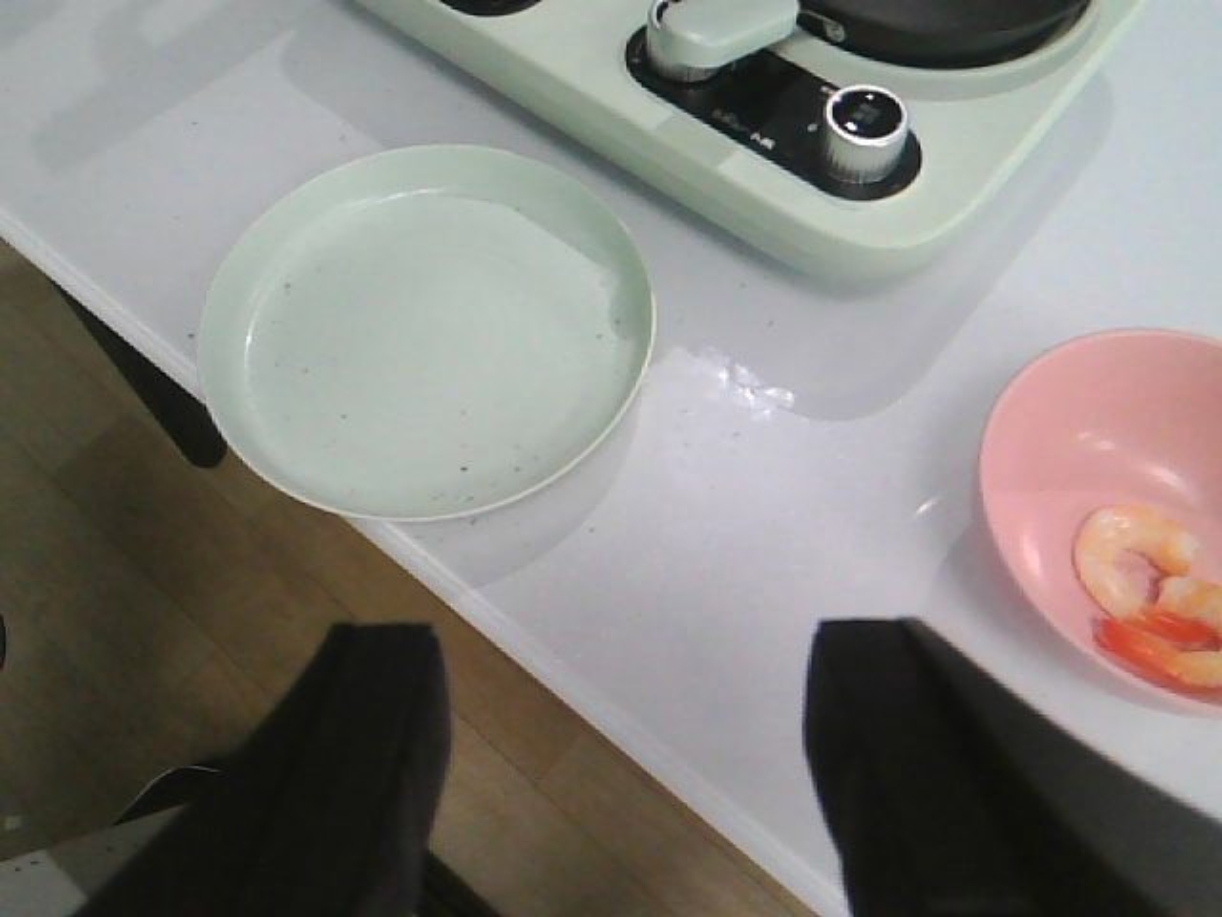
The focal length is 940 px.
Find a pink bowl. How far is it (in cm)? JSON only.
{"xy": [1110, 419], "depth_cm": 35.1}
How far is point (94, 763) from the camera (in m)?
1.084
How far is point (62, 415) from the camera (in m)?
1.298
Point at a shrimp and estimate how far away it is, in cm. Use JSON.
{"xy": [1121, 539], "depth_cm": 34.9}
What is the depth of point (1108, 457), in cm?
35.7
